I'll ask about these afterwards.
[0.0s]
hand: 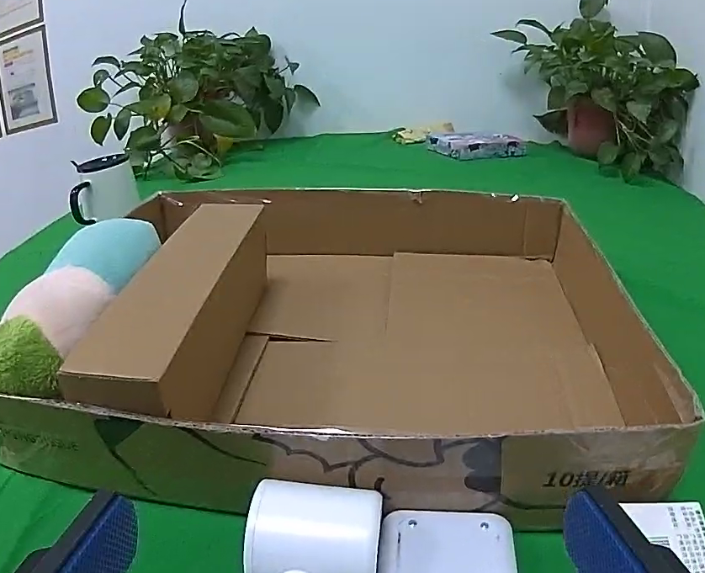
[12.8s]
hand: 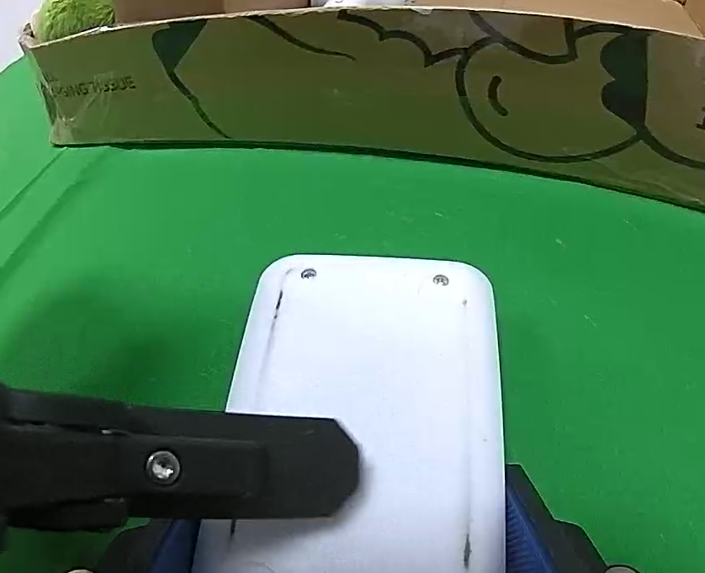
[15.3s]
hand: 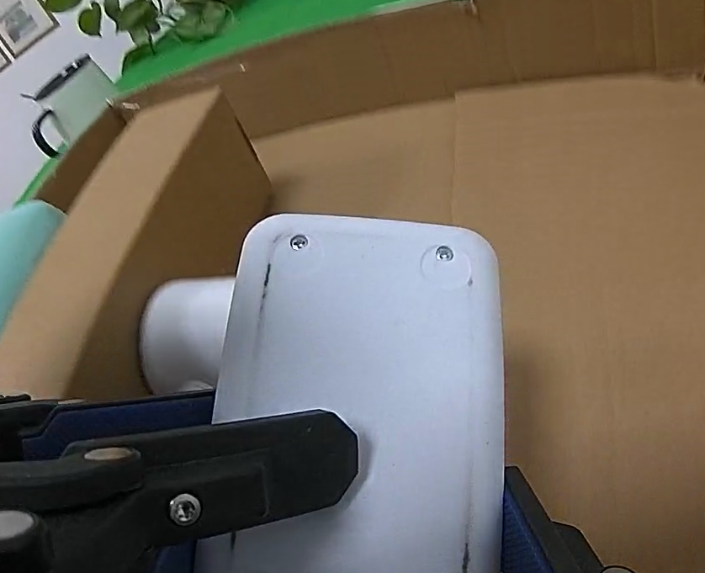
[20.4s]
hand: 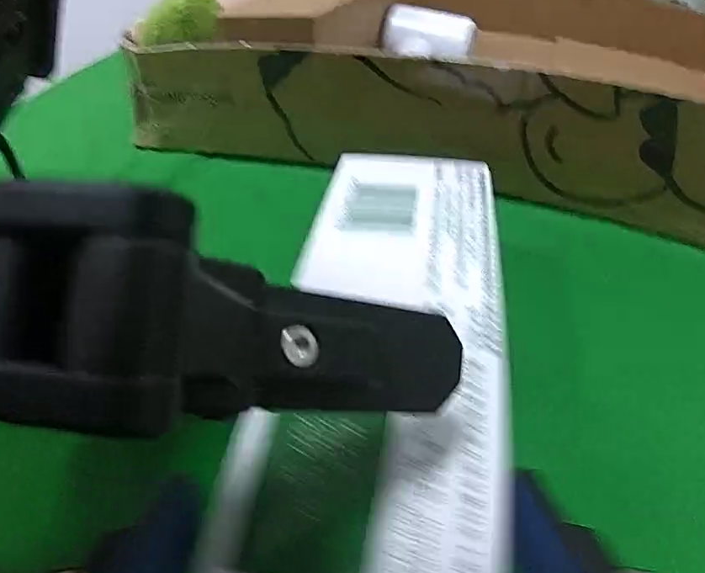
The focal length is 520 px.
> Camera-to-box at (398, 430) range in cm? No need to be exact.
12 cm
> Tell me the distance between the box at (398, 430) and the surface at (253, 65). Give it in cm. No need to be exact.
23 cm
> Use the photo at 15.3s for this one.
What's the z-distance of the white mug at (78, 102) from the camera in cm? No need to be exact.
50 cm
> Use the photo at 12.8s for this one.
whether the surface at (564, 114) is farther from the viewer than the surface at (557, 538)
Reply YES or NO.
YES
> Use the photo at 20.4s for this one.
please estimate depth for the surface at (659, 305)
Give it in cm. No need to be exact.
21 cm
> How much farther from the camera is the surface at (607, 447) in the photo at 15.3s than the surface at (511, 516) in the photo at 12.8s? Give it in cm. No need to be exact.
7 cm
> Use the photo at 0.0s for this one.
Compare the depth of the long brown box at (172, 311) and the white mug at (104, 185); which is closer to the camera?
the long brown box
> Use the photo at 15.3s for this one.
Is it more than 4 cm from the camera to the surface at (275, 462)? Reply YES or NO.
YES
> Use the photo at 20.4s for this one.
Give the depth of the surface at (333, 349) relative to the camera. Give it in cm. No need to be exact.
8 cm
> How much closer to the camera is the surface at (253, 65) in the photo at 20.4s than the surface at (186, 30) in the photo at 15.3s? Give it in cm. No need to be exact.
51 cm
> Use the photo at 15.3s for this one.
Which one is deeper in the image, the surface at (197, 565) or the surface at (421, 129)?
the surface at (421, 129)
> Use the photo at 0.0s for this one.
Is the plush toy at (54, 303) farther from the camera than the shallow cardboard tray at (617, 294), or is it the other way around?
the shallow cardboard tray
